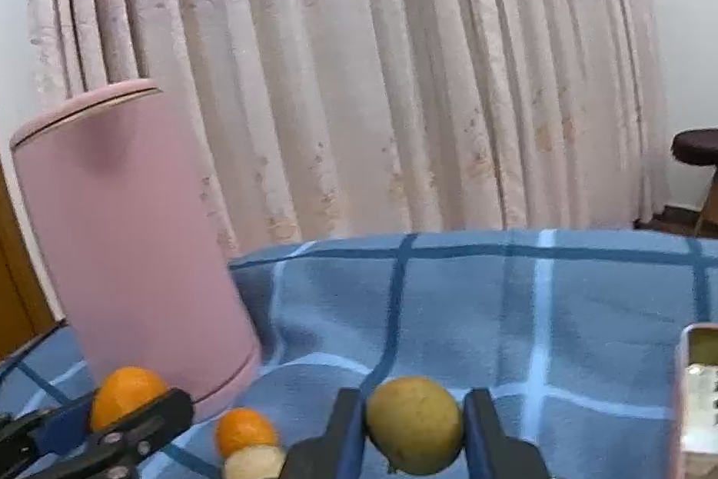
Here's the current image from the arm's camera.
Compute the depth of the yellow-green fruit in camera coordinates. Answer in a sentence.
Its depth is about 105 mm.

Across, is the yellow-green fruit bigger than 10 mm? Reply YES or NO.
YES

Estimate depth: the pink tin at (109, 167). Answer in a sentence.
It's roughly 232 mm from the lens.

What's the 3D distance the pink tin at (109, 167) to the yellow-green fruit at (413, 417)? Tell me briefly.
About 241 mm apart.

